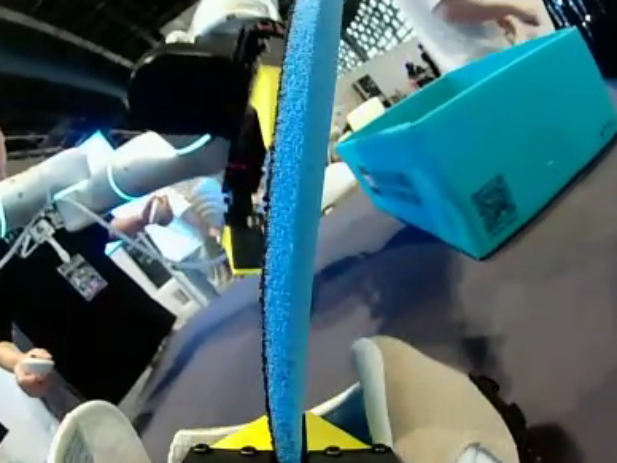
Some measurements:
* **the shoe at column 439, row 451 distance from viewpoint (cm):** 7.3
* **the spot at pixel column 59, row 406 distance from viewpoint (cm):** 205.6
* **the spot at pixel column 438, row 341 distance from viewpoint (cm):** 23.9
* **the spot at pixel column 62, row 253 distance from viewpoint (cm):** 71.6
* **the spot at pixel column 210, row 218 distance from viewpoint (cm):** 299.0
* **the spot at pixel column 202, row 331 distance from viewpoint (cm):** 69.8
